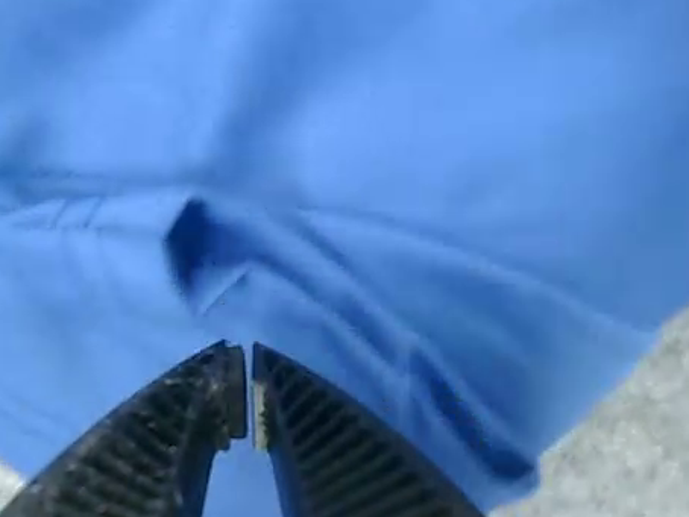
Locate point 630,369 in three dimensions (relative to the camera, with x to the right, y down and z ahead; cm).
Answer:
(6.3, 2.4, 15.7)

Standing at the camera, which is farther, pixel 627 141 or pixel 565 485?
pixel 565 485

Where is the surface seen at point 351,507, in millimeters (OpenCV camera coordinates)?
(1, 33, 91)

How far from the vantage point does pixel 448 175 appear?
0.139m

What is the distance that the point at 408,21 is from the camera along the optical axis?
0.129 meters

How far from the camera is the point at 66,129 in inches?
4.99

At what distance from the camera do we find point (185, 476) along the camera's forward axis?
0.098 metres

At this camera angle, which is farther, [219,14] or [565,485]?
[565,485]

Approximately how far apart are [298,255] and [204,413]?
40 mm

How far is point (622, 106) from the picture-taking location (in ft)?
0.456

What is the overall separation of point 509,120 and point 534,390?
0.058 metres

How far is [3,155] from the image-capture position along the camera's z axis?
0.126m

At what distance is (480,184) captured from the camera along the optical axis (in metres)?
0.141

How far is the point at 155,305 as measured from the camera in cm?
13.3

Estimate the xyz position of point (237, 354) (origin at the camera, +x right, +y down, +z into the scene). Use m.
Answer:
(-0.020, 0.018, 0.127)

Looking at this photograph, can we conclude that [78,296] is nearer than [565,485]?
Yes

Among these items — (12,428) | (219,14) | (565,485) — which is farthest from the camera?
(565,485)

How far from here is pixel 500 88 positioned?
13.5 cm

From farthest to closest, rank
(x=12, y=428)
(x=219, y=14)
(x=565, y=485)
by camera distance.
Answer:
(x=565, y=485), (x=12, y=428), (x=219, y=14)

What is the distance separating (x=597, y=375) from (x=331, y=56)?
8.8 cm

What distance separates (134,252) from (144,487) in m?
0.052
